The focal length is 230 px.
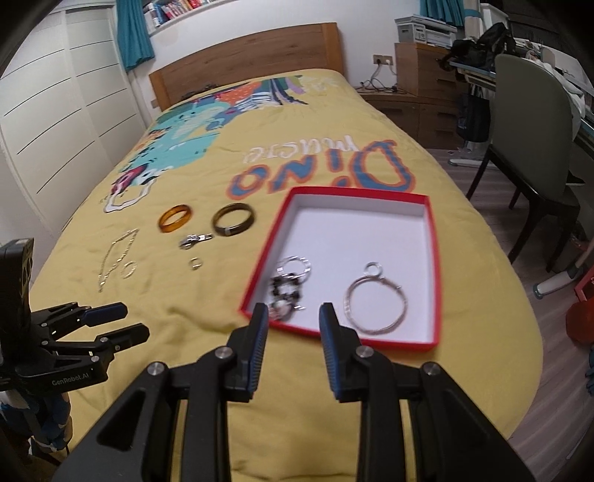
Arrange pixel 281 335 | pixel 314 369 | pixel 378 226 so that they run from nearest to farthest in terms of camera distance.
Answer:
pixel 314 369, pixel 281 335, pixel 378 226

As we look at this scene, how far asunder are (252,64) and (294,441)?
1978 millimetres

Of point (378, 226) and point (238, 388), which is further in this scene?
point (378, 226)

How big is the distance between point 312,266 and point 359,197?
0.411ft

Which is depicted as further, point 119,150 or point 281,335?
point 119,150

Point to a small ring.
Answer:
[196,263]

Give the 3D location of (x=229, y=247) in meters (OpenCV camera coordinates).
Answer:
(-0.095, -0.004, 0.332)

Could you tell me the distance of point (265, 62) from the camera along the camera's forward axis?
128.3cm

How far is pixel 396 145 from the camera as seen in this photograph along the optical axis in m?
0.47

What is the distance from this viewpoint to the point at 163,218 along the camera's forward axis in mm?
412

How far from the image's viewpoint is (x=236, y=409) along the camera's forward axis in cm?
17.7

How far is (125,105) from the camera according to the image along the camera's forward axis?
128.6 cm

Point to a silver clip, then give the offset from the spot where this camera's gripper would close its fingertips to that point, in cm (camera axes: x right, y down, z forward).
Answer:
(195, 239), offset (-16.4, -5.3, 22.6)

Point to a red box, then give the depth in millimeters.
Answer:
[434,267], 219 millimeters

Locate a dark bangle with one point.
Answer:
(234, 219)

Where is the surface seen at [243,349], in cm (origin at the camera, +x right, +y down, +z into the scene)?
(-1.9, 3.9, 8.2)

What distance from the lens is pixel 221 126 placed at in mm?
812

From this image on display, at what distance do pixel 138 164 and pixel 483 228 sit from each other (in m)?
1.13

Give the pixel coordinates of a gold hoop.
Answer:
[129,270]

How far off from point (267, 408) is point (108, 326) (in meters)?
0.29

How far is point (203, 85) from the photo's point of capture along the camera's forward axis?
4.547 ft

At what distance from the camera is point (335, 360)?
76 millimetres

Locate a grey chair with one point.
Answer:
(527, 122)
